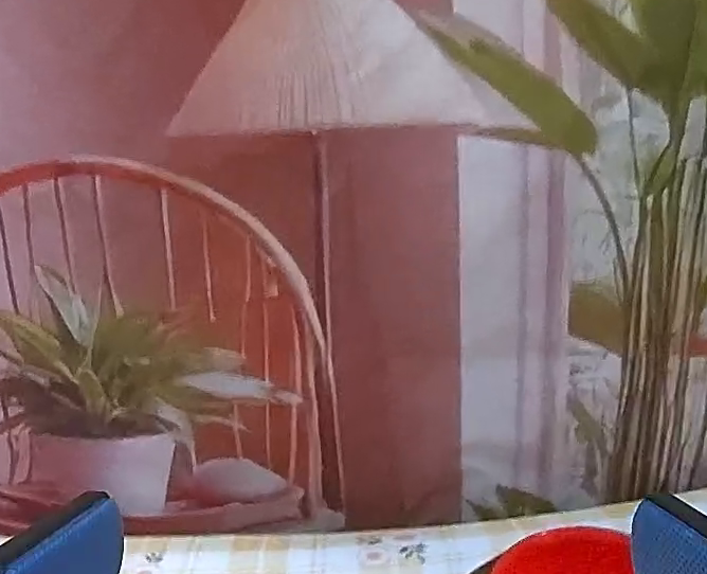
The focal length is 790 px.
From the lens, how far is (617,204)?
0.582m

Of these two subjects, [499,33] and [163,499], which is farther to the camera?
[163,499]

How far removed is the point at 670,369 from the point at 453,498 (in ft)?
0.730

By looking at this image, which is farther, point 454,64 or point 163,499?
point 163,499

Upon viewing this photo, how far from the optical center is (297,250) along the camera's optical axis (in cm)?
60.5

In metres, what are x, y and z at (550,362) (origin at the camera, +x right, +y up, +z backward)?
(0.162, -0.062, -0.633)

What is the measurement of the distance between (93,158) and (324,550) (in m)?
0.353

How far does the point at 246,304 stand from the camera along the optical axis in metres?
0.621

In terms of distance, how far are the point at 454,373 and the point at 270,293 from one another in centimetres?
16.3

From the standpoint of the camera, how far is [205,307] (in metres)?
0.623

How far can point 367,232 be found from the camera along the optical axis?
23.55 inches

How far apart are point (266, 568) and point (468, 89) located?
15.32 inches

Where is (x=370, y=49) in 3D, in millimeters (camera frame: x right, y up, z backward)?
(12, 171, -551)

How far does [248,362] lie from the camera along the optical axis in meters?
0.639

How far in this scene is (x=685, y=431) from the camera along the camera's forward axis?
0.646m

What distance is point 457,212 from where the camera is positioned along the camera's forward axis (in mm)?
590

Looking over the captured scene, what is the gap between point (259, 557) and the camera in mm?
590

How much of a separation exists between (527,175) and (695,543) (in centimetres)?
49.6

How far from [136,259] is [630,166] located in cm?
39.1

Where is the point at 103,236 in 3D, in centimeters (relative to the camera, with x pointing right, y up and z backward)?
(-19.9, 4.0, -60.5)
